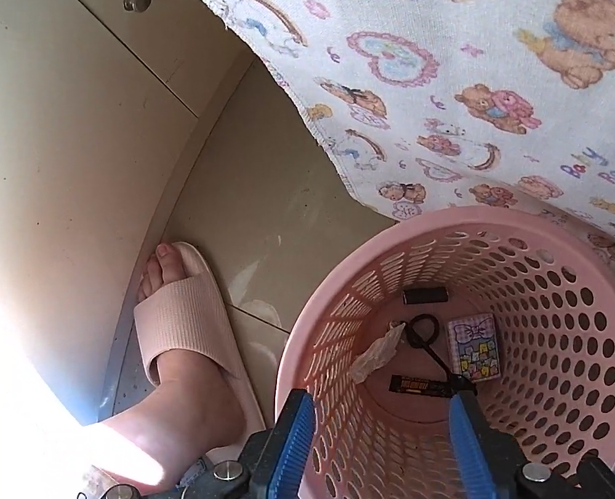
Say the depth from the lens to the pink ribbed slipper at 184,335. 36.4 centimeters
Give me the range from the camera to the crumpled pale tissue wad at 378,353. 38.3 centimeters
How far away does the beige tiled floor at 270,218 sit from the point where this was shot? 42.9 centimeters
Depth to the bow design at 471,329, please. 36.4 centimeters
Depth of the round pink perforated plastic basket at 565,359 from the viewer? 25.0 centimeters
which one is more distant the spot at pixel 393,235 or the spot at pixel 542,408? the spot at pixel 542,408
